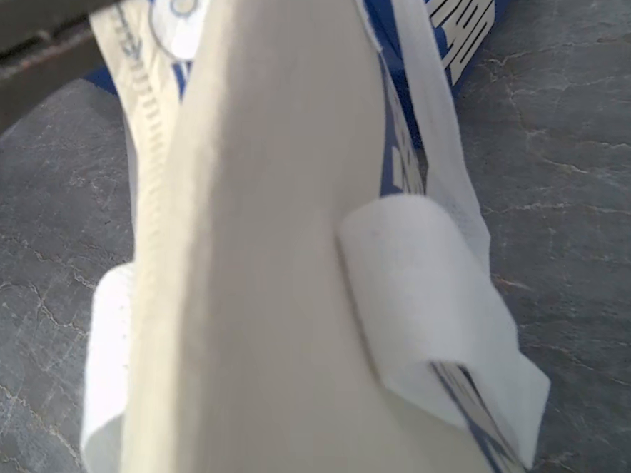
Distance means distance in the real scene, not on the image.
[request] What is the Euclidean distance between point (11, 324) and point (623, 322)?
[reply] Around 44.7 cm.
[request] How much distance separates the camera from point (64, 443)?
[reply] I'd estimate 32.7 cm.
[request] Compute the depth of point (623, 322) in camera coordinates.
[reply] I'd say 28.4 cm.
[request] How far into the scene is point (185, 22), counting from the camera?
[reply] Estimated at 6.3 cm.
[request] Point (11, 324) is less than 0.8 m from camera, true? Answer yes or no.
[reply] Yes
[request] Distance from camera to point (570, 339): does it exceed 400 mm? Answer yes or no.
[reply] No
